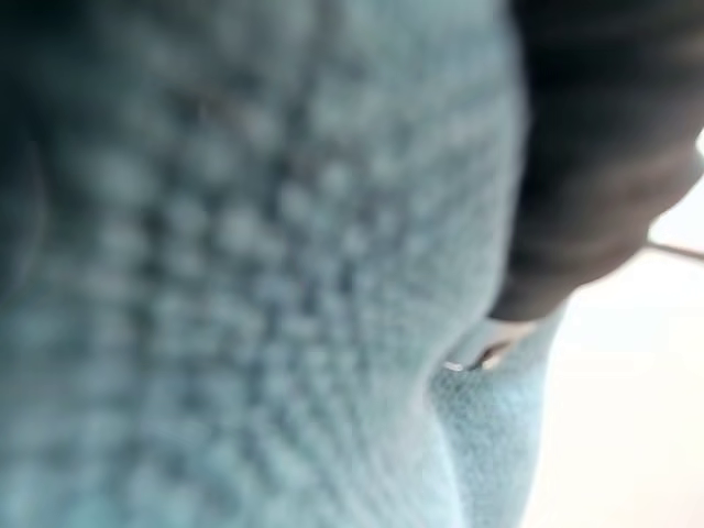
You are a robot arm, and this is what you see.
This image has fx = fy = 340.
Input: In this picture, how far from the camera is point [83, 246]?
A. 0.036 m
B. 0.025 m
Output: A. 0.036 m
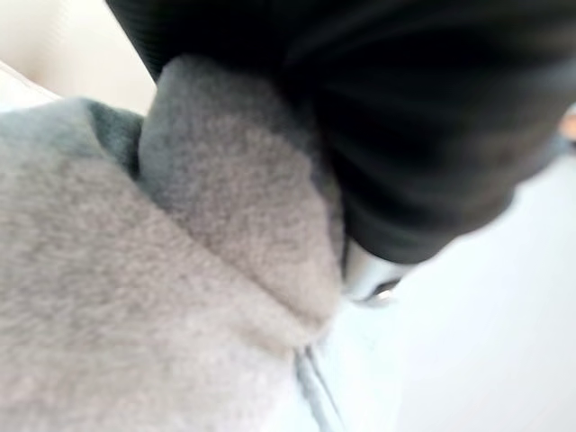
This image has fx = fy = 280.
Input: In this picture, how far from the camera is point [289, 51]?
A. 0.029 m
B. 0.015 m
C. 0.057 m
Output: C. 0.057 m
